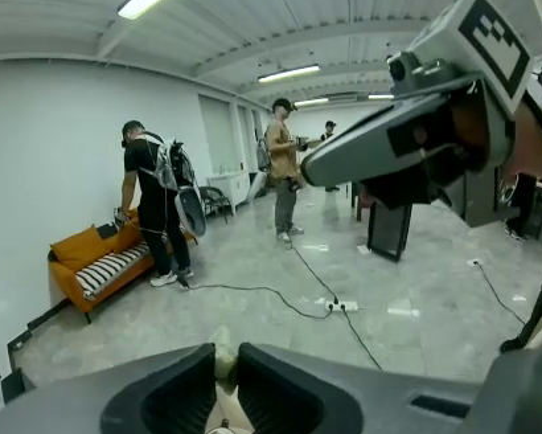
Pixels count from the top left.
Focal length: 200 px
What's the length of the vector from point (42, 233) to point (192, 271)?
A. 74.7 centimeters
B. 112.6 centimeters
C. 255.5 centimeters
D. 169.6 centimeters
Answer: D. 169.6 centimeters
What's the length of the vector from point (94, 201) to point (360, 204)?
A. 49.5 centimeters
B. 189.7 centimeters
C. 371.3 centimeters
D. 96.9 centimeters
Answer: C. 371.3 centimeters
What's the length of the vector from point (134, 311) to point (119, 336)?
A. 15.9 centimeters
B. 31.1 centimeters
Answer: B. 31.1 centimeters
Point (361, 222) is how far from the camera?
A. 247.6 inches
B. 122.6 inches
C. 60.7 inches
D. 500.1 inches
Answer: B. 122.6 inches
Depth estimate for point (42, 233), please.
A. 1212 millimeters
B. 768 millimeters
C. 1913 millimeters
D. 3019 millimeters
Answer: A. 1212 millimeters
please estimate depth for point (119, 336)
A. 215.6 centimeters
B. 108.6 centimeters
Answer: B. 108.6 centimeters
